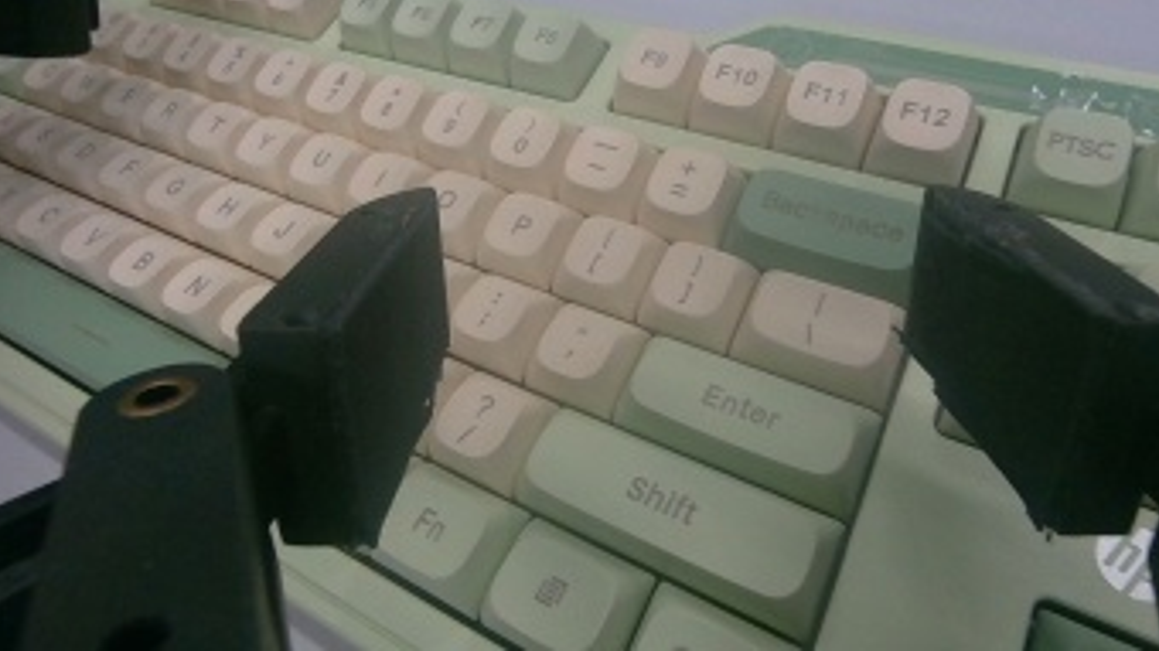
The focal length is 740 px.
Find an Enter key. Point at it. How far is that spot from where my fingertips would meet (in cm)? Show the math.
Where the fingertips would meet: at (684, 285), depth: about 11.2 cm
Enter key: at (741, 410), depth: about 11.9 cm
Forward = object depth - fingertip depth = 11.9 - 11.2 = 0.7 cm
Right of the fingertips: about 1.0 cm
Down from the fingertips: about 2.1 cm
Distance = sqrt(forward^2 + right^2 + down^2) = sqrt(0.7^2 + 1.0^2 + 2.1^2) = 2.4 cm
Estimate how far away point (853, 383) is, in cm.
12.0
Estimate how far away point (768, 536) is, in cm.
10.8
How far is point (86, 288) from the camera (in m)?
0.168
